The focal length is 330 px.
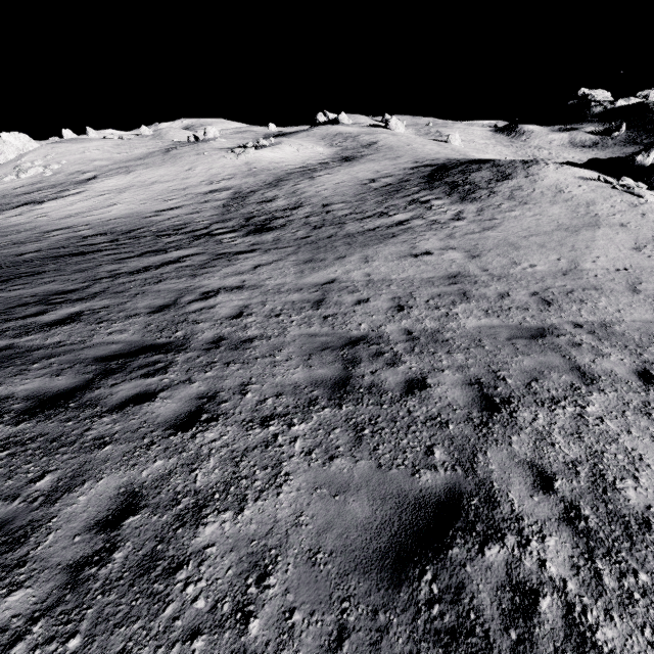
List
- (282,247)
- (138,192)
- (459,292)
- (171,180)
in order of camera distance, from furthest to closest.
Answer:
(171,180) > (138,192) > (282,247) > (459,292)

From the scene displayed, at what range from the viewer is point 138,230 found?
62.6ft

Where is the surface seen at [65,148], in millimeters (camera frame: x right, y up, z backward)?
(-31888, 21778, -39938)

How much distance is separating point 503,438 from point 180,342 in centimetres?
596

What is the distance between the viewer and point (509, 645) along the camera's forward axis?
83.8 inches

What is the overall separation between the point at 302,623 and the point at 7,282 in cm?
1397

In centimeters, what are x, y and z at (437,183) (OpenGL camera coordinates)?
(816, 1057, -2408)

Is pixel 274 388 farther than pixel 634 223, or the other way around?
pixel 634 223

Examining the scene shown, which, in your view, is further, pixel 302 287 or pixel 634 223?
pixel 634 223

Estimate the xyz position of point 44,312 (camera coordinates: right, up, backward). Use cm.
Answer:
(-716, 38, -828)

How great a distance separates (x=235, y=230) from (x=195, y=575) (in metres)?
17.7

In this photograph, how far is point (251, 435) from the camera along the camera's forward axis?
400 cm

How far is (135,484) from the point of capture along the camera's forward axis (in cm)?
325

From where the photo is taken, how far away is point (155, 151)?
4206 centimetres

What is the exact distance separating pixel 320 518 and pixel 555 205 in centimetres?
2128

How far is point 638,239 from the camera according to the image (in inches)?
537

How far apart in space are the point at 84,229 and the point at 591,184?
32.0 m

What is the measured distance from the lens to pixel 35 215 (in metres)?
24.9

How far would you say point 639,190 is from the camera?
19484mm

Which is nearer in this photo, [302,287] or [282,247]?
[302,287]

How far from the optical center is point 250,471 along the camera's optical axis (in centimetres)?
347

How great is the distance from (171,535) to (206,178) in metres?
36.1

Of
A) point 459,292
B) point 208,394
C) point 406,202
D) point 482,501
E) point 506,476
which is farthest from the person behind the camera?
point 406,202
